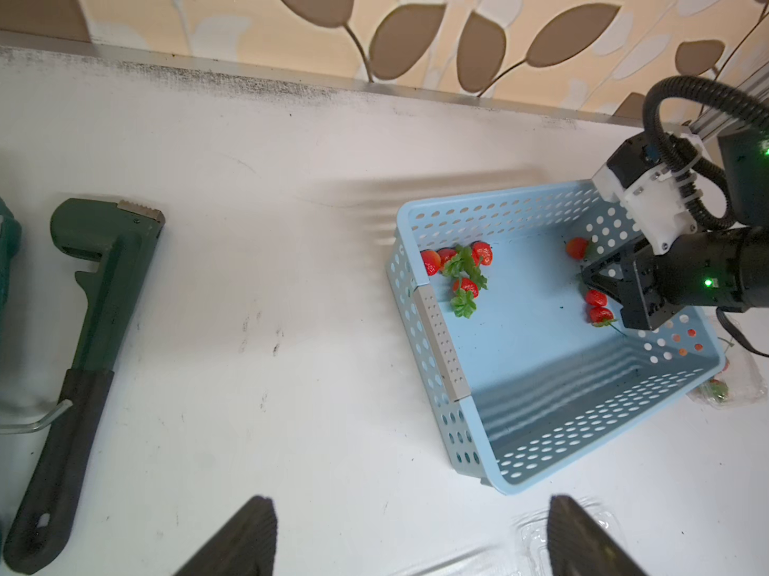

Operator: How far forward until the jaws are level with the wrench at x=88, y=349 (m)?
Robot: 0.134 m
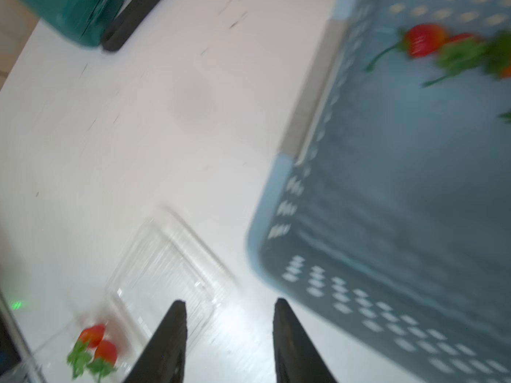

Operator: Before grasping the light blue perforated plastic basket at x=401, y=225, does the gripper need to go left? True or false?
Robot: false
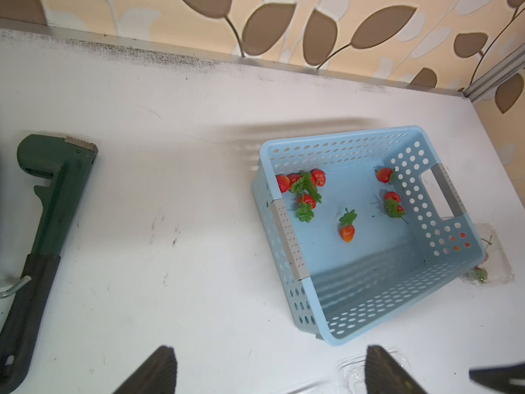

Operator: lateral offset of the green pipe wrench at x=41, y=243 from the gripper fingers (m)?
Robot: left 0.216 m
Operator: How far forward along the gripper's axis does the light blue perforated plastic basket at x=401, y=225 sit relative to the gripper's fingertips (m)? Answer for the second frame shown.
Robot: 0.087 m
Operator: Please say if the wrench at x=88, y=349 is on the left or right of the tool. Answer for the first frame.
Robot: left
